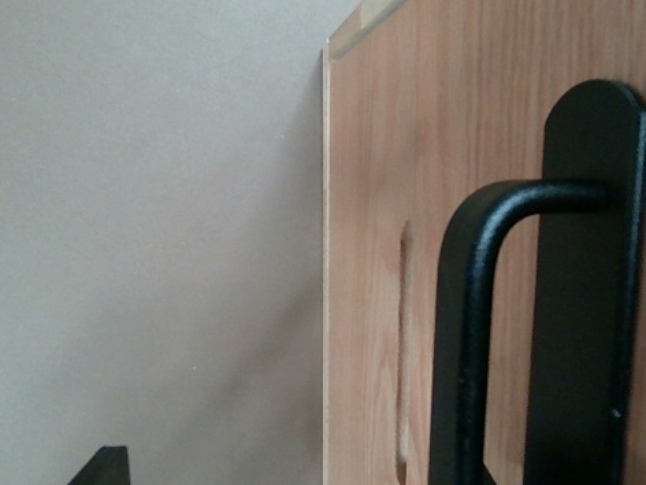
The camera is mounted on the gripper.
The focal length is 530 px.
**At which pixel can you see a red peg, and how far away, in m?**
No red peg visible.

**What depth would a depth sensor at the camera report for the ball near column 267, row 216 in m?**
Can't see any ball.

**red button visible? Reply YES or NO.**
NO.

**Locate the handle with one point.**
column 468, row 359

